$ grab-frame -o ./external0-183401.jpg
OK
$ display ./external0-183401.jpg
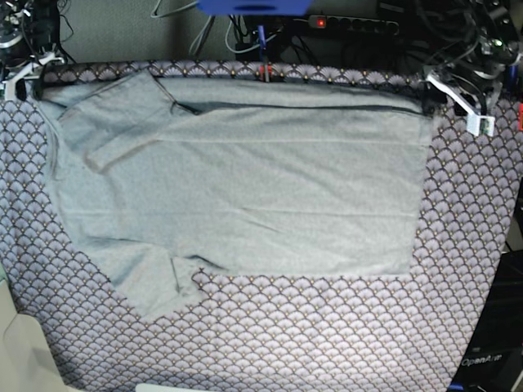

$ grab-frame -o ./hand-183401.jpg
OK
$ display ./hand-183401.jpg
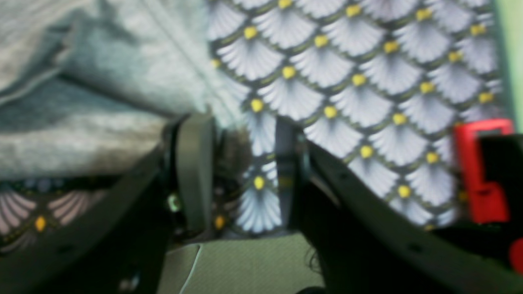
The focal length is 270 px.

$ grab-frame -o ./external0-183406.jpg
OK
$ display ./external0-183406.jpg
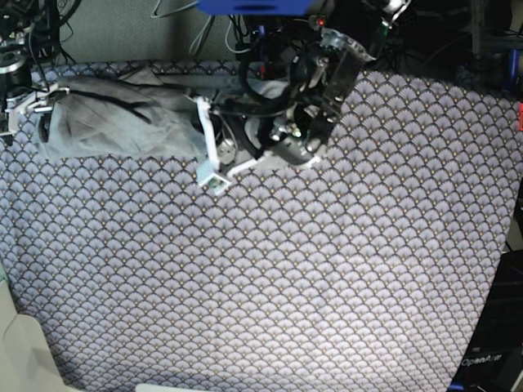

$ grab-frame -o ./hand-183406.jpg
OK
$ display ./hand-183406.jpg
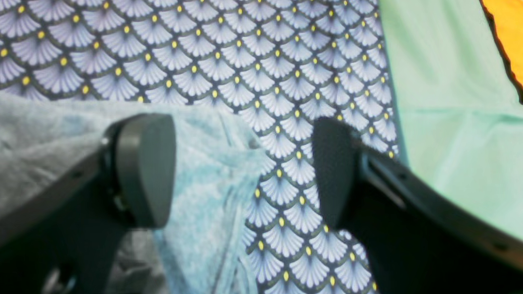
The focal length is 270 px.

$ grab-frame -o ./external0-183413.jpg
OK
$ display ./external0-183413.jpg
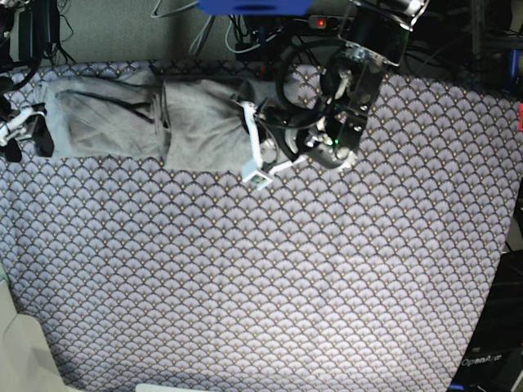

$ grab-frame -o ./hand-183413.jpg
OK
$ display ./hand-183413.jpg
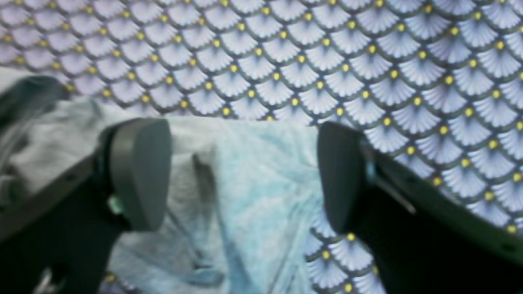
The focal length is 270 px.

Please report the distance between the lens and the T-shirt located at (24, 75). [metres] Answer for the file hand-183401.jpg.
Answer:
0.101
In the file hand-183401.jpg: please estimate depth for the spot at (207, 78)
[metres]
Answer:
0.118
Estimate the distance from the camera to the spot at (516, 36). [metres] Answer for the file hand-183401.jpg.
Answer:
0.184
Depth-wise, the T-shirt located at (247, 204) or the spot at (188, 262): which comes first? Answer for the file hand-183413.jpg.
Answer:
spot at (188, 262)
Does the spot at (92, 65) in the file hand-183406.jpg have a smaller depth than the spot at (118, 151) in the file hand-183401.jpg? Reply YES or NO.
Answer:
NO
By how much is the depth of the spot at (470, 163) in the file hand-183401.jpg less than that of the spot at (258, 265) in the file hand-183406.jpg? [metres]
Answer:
0.042
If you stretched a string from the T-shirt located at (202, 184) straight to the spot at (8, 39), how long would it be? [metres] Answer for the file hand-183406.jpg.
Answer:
0.178
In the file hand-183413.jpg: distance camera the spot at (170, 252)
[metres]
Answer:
0.179
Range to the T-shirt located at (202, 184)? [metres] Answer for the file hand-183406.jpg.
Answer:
0.179
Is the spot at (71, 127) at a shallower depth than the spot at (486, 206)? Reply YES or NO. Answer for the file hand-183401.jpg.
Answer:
YES
